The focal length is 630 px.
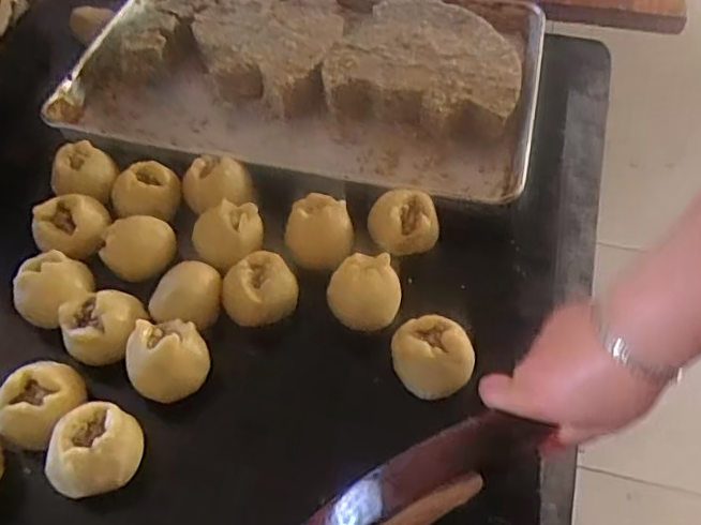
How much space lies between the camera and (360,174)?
2.585 feet

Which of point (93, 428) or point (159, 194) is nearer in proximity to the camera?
point (93, 428)

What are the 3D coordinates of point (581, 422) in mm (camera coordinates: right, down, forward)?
(154, 107, 422)

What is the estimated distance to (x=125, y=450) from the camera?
1.756ft

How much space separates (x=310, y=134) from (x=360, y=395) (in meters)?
0.369

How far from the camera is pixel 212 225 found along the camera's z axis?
0.667 m

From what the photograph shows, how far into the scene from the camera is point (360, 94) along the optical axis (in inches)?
32.11

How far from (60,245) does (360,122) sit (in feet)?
1.307

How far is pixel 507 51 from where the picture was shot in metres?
0.841

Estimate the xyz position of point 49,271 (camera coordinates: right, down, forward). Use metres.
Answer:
(-0.300, 0.009, 0.632)

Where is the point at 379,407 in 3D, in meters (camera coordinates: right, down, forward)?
(0.030, 0.147, 0.642)

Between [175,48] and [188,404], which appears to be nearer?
[188,404]

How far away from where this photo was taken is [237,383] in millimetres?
635

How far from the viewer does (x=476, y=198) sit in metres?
0.753

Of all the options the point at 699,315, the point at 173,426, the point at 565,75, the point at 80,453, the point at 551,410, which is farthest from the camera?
the point at 565,75

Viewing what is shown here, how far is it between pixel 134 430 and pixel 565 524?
387 mm

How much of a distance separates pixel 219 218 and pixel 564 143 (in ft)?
1.538

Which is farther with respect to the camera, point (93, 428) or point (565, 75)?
point (565, 75)

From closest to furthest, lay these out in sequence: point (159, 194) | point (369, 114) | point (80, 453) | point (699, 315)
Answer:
1. point (699, 315)
2. point (80, 453)
3. point (159, 194)
4. point (369, 114)

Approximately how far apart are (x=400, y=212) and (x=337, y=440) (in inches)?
9.65

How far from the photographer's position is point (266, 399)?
25.03 inches

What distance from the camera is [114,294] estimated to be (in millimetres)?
623

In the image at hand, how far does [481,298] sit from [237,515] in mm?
331
